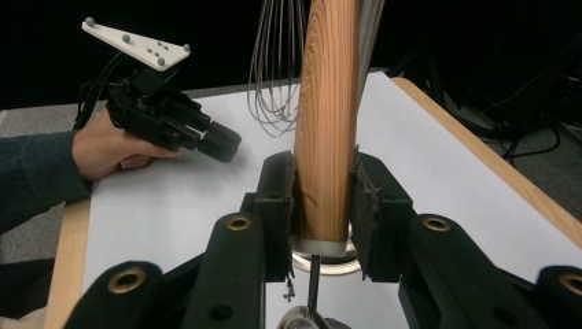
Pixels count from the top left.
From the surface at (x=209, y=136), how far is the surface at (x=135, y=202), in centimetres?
11.7

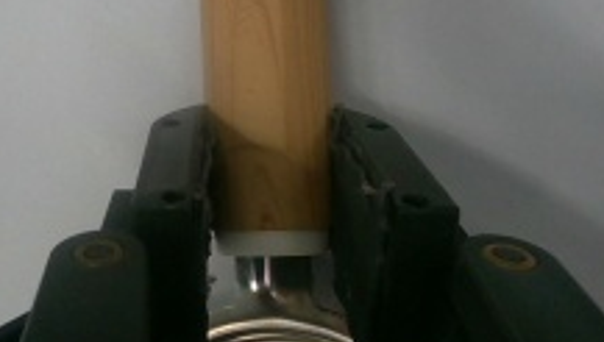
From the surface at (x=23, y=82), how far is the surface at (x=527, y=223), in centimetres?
10.5

